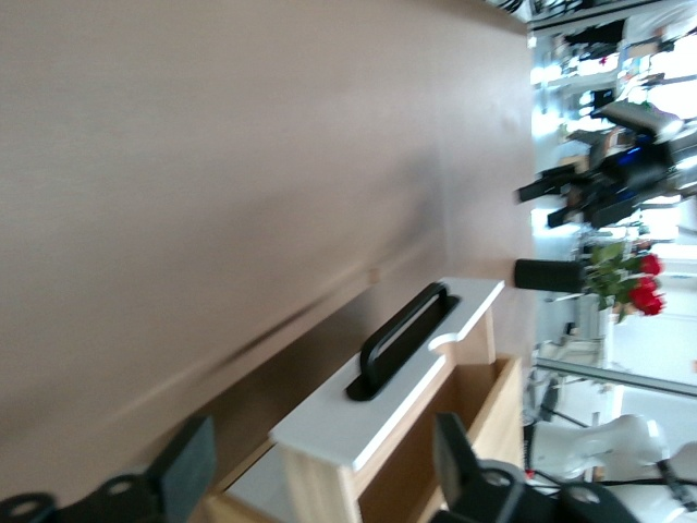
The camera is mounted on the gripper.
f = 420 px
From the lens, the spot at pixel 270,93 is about 44.4 cm away.
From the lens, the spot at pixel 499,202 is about 116.2 cm away.
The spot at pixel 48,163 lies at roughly 28.3 cm from the camera.
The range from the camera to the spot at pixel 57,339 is 29.3 cm.
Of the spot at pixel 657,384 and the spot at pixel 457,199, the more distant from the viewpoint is the spot at pixel 657,384.
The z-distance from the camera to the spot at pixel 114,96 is 31.6 cm.
